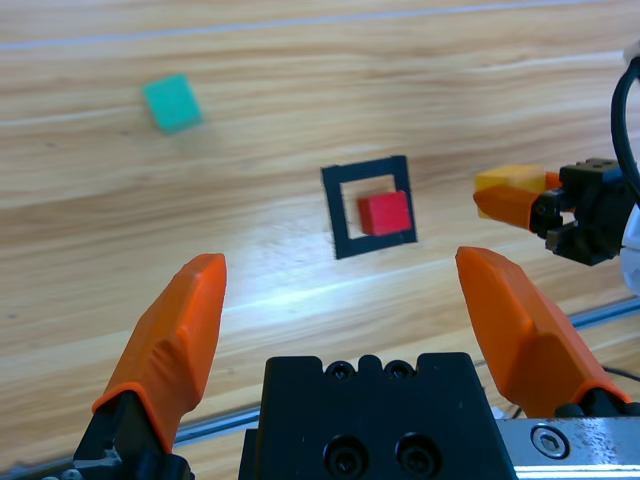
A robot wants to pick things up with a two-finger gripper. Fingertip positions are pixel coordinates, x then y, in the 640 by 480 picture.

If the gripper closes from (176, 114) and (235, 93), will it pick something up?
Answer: No

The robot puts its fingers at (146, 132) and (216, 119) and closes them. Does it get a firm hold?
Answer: Yes

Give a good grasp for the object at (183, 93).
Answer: [[145, 120], [206, 98]]

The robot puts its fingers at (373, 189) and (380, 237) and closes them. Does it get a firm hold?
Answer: Yes

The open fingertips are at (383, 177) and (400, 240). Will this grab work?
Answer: Yes

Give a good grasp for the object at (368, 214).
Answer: [[358, 237], [399, 190]]

